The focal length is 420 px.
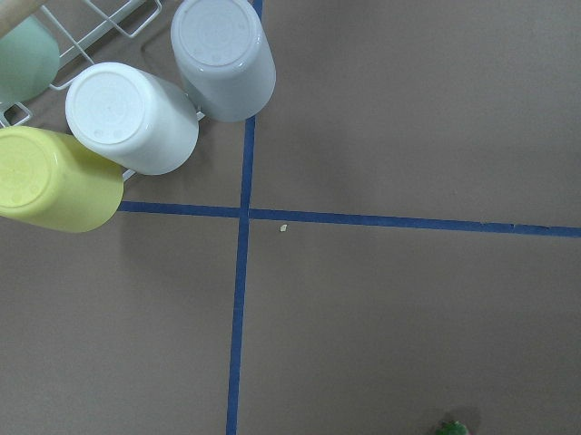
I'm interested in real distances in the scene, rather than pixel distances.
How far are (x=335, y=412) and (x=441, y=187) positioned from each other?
24.2cm

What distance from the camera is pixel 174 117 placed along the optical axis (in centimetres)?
28.8

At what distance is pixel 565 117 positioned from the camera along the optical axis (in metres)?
0.421

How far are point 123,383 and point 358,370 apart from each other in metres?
0.225

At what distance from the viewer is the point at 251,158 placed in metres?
0.414

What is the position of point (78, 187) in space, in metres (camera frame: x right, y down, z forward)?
(-0.138, -0.021, 0.274)

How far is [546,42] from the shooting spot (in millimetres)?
424

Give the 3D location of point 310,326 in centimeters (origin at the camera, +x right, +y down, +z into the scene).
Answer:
(1.8, 10.3, 40.7)

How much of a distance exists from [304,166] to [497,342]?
0.254 m

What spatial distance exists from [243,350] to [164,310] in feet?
0.279

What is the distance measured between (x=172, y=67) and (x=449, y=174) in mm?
293

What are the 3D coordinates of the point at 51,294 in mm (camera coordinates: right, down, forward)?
(-230, 72, 404)

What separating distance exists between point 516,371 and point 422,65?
12.36 inches

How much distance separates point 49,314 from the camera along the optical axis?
1.322 feet

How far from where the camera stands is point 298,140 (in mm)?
415

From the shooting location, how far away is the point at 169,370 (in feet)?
1.323

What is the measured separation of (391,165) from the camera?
416 millimetres

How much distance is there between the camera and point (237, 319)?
0.407 meters
